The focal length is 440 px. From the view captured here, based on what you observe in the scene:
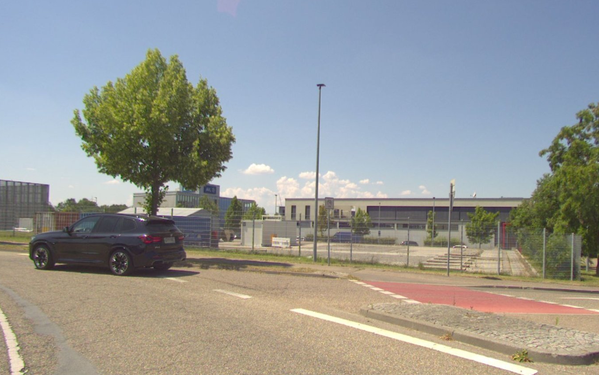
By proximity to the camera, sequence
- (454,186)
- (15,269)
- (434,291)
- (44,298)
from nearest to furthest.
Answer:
(44,298) < (434,291) < (15,269) < (454,186)

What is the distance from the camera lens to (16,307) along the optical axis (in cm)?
771

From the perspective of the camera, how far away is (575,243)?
1858 cm

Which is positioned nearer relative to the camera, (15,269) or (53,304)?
(53,304)

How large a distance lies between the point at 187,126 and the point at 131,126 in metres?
2.84

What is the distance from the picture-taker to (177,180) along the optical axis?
16.1 metres

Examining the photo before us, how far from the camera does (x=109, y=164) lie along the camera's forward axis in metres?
17.7

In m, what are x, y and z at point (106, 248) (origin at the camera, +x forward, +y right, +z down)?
(12.18, -5.23, 1.61)

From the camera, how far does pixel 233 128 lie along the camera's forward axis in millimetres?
17019

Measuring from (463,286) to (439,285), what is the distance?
70cm

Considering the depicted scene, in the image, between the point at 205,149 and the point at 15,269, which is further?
the point at 205,149

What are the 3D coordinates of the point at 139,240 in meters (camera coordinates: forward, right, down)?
(11.80, -4.22, 1.37)

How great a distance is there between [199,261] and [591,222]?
20731 mm

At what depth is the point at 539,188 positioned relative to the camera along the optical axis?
121ft

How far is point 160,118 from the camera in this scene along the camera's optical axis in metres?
14.7

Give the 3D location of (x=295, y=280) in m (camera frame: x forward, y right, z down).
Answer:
(12.32, -0.10, 2.53)

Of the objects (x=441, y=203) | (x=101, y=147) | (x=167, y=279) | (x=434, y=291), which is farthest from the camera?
(x=441, y=203)

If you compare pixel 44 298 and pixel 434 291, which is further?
pixel 434 291

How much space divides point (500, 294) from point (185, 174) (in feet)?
35.7

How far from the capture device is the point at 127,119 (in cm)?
1563

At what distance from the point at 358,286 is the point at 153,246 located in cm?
544

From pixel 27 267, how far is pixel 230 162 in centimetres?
724

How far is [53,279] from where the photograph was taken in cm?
1126
